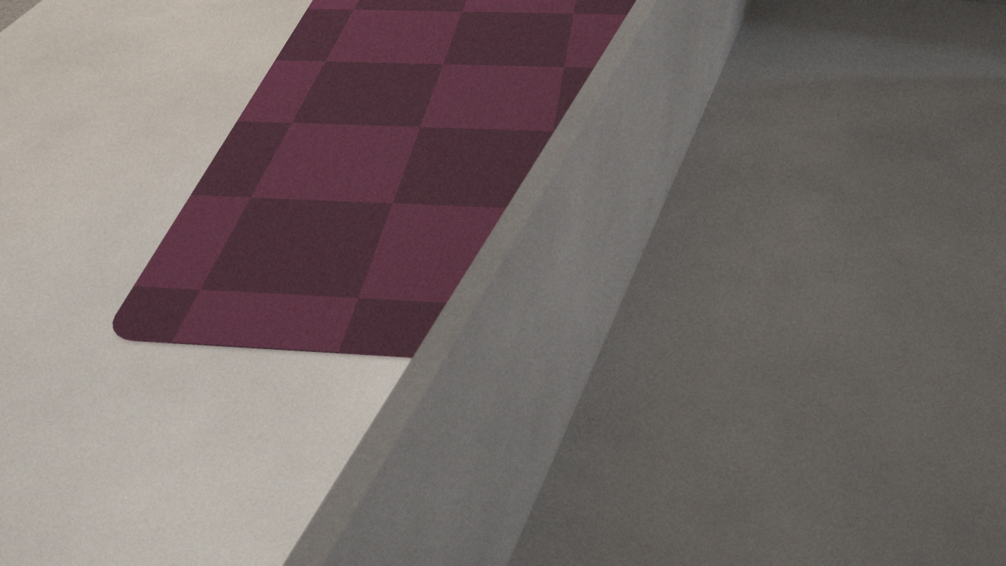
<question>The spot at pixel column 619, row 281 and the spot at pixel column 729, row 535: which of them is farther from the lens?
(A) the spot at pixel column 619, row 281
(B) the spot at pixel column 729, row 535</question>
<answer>(A)</answer>
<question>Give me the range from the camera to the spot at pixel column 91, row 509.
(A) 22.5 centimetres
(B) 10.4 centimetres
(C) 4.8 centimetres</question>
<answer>(A)</answer>
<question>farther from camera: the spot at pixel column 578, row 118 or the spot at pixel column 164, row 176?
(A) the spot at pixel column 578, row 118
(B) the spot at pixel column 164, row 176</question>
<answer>(B)</answer>
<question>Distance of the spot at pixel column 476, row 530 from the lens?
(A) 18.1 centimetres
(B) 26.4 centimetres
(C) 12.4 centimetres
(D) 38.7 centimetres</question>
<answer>(A)</answer>
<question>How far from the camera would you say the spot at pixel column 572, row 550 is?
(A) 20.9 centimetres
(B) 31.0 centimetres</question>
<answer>(A)</answer>
